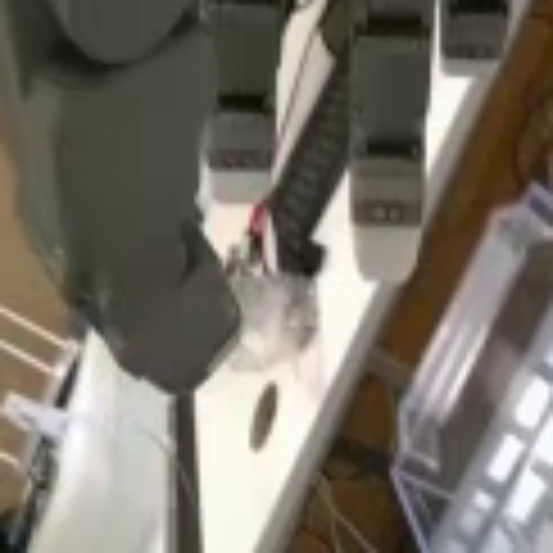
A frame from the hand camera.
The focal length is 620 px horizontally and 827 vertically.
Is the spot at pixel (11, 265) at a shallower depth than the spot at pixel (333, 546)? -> No.
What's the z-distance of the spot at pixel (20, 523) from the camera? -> Approx. 1068 millimeters.
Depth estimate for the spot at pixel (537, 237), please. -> Approx. 223 millimeters.
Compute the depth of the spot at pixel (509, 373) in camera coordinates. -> Approx. 242 millimeters.
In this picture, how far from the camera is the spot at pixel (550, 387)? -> Approx. 238 millimeters.
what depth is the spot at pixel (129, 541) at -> Approx. 942 millimeters.
